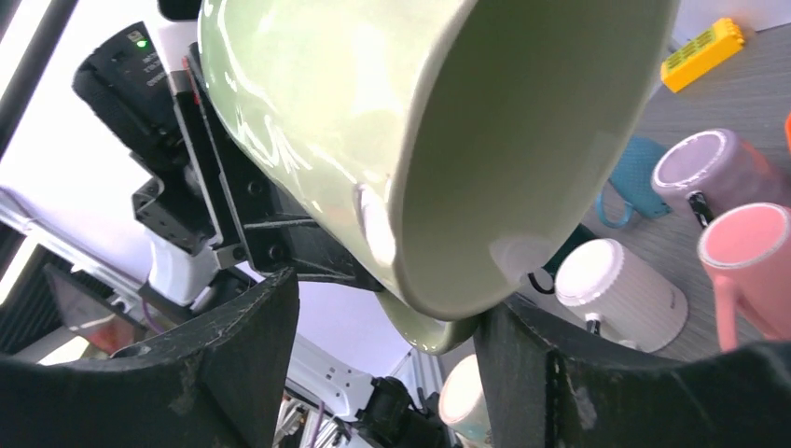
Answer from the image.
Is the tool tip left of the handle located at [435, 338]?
yep
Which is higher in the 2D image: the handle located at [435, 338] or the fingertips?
the fingertips
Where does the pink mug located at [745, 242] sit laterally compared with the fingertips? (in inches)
right: 9.7 in
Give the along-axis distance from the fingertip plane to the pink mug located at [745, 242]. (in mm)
86 mm
